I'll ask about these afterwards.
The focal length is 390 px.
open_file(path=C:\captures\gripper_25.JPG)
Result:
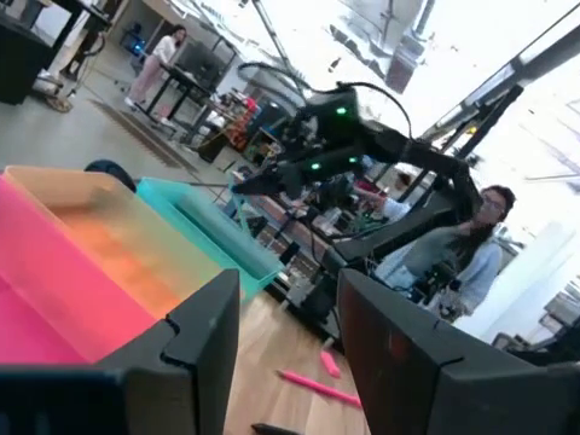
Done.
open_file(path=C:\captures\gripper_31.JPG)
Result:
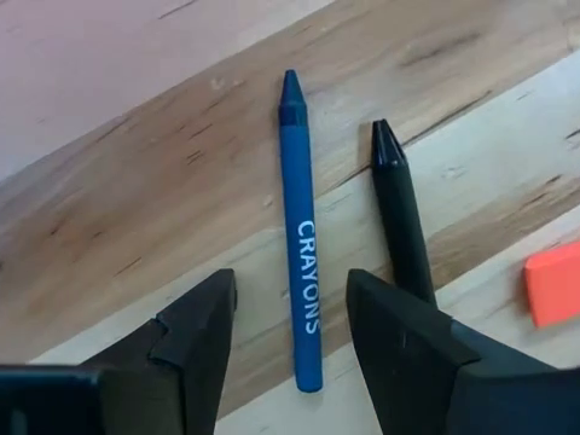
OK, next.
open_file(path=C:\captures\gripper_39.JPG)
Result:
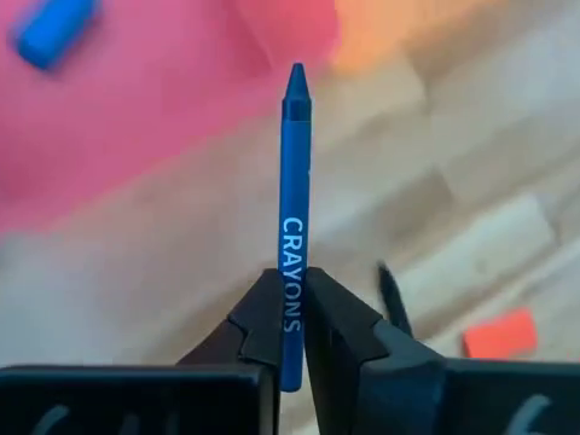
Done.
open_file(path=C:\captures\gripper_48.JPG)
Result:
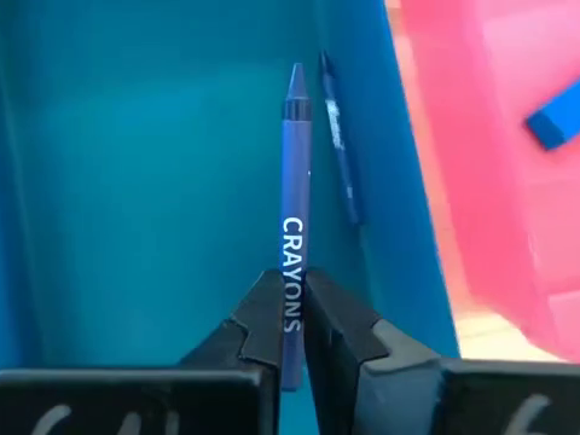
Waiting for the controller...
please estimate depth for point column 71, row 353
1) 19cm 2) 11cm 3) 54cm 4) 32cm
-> 1) 19cm
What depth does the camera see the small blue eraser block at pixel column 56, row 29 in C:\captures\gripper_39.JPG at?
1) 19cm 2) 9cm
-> 1) 19cm
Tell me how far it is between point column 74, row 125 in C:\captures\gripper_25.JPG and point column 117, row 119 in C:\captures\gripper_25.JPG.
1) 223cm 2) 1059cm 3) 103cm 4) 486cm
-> 3) 103cm
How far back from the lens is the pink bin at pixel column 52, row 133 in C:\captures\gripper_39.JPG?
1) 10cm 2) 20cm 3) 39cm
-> 2) 20cm
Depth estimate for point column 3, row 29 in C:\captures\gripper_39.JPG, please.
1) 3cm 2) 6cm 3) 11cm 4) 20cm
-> 4) 20cm
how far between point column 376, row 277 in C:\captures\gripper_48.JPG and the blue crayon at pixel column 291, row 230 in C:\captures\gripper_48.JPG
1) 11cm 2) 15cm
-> 1) 11cm
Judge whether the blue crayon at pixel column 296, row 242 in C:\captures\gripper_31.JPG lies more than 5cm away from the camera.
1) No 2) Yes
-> 2) Yes
